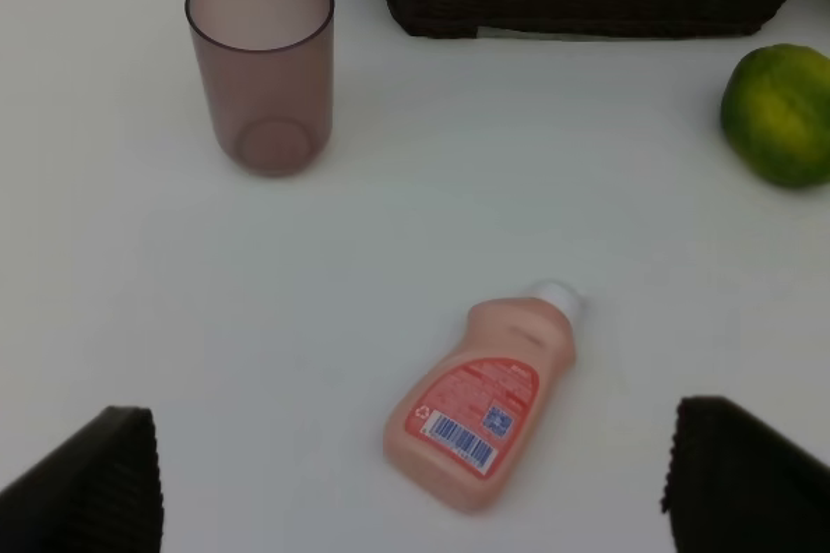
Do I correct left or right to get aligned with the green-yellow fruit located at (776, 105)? right
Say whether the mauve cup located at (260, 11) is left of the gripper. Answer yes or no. yes
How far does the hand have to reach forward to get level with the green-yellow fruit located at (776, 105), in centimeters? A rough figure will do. 33 centimeters
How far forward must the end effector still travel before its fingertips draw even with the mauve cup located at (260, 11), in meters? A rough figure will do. 0.34 meters
